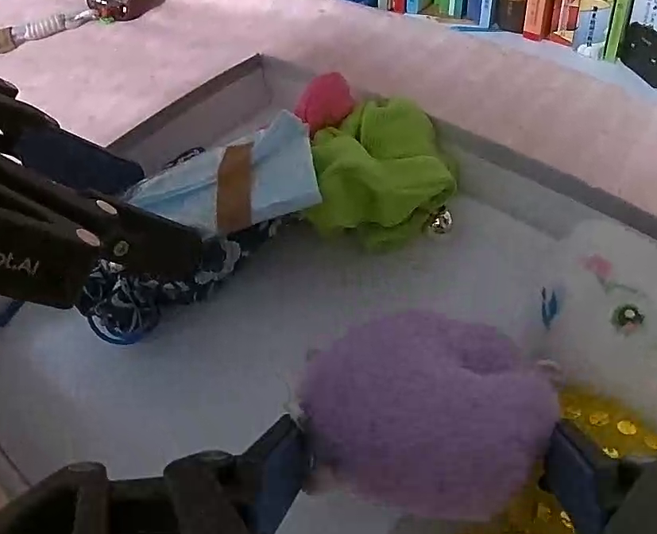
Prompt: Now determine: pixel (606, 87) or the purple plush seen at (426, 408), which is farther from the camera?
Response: pixel (606, 87)

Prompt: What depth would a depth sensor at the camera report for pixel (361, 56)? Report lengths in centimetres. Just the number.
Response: 35.2

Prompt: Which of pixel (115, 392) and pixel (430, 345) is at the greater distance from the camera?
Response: pixel (115, 392)

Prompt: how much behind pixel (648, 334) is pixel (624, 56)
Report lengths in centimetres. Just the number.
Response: 18.6

